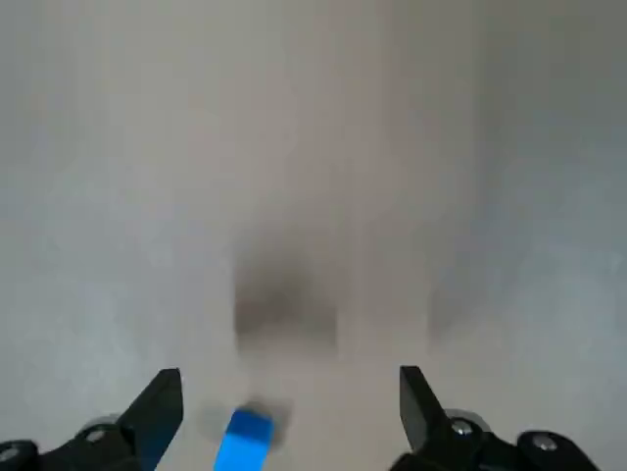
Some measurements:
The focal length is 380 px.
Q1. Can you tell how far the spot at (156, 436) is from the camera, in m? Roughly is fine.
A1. About 0.12 m.

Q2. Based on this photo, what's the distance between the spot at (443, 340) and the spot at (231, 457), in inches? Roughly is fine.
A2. Best guess: 4 in.

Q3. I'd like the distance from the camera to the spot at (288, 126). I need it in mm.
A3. Around 164 mm.

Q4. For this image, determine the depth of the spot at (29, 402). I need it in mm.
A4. The depth is 176 mm.

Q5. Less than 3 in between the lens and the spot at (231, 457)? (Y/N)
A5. N

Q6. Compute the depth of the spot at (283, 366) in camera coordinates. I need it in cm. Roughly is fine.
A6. 18 cm from the camera.

